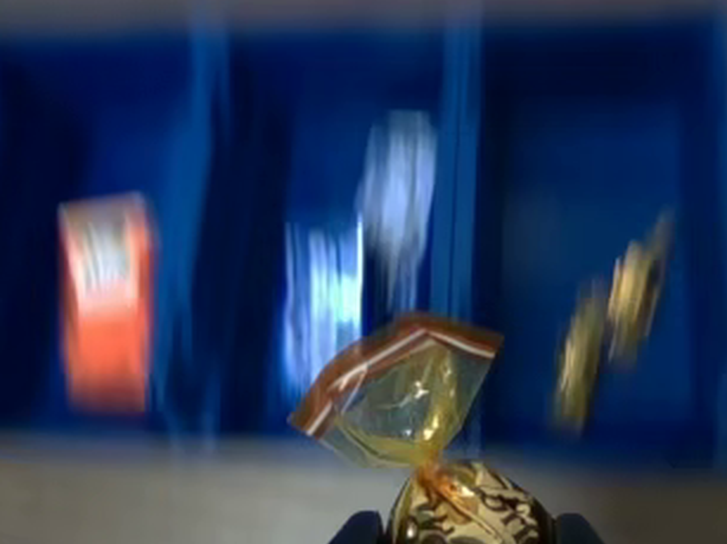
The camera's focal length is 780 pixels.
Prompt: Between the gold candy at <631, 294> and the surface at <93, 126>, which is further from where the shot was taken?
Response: the surface at <93, 126>

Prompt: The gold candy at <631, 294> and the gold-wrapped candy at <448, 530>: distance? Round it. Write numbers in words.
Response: twenty-five centimetres

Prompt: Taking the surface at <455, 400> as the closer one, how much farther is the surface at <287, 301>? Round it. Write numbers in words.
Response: twenty-two centimetres

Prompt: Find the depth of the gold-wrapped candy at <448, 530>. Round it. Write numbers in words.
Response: nine centimetres

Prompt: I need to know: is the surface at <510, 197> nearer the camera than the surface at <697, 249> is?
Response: no

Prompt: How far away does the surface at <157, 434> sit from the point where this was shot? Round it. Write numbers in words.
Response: thirty-two centimetres

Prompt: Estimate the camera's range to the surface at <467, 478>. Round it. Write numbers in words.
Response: nine centimetres

